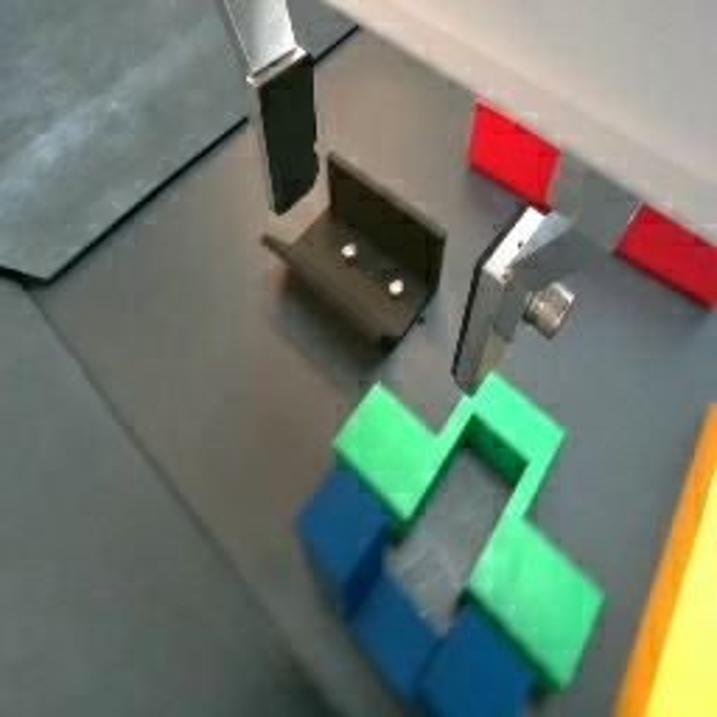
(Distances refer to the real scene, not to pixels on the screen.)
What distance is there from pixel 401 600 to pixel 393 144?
346 millimetres

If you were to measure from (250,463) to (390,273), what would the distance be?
16.3 centimetres

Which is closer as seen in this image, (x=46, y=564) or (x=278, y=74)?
(x=278, y=74)

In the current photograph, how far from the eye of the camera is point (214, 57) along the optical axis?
46.1 centimetres

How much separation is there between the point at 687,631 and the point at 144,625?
0.903 ft

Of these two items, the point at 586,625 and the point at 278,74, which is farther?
the point at 586,625

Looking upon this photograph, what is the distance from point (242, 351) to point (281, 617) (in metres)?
0.156

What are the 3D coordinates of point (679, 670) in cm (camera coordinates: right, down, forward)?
(16.2, 11.6, 21.4)

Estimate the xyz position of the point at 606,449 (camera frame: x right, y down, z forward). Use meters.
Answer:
(0.179, 0.048, 0.303)

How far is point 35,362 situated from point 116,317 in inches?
2.68

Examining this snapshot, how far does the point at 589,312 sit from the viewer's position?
1.160ft

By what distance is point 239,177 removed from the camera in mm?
442

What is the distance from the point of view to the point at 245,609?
25.5cm

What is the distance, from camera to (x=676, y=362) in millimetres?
330

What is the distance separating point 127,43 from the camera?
0.419 m

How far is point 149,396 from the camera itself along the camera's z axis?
33.6 centimetres

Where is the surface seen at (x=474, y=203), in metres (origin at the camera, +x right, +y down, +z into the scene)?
(0.118, -0.110, 0.413)

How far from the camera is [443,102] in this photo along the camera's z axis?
48.3cm

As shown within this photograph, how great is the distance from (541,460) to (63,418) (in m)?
0.314

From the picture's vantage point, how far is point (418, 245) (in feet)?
1.146

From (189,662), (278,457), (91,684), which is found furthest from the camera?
(278,457)

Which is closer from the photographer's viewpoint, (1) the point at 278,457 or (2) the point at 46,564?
(2) the point at 46,564

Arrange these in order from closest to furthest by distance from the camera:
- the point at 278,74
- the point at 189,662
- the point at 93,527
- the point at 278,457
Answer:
1. the point at 278,74
2. the point at 189,662
3. the point at 93,527
4. the point at 278,457
